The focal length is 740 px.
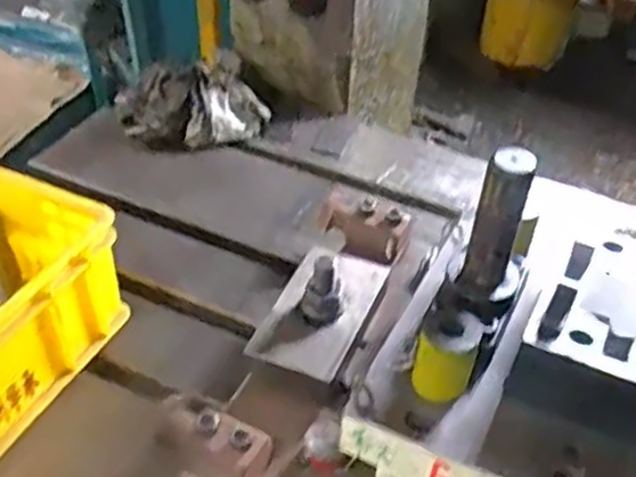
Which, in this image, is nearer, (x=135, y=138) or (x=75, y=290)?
(x=75, y=290)

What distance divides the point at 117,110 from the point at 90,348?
418 millimetres

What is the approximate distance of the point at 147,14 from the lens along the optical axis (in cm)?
179.4

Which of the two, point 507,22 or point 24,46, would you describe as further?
point 24,46

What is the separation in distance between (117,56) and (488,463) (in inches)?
61.81

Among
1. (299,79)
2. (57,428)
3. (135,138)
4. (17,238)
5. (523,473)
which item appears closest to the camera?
(523,473)

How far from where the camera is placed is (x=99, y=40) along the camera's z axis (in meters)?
1.947

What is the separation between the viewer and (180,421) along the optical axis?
581 mm

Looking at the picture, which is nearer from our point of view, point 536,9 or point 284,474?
point 536,9

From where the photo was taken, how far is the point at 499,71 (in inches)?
80.44

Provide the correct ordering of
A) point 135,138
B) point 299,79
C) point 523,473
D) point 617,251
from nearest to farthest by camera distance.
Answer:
point 523,473, point 617,251, point 135,138, point 299,79

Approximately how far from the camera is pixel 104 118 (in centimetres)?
102.9

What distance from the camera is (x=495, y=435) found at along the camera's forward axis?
0.492m

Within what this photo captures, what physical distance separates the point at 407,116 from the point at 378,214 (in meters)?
0.681

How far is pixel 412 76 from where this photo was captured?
4.550ft

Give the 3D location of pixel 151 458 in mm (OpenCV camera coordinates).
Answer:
(-141, 186, 609)

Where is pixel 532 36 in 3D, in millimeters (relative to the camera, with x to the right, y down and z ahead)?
(100, -91, 358)

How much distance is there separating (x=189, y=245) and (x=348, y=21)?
0.436 m

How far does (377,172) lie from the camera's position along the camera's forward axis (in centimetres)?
99.5

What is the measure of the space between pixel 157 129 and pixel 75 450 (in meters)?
0.501

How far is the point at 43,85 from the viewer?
2.717 m

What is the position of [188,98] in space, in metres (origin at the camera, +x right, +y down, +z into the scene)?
(-0.169, -0.178, 1.020)

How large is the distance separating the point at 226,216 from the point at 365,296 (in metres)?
0.294
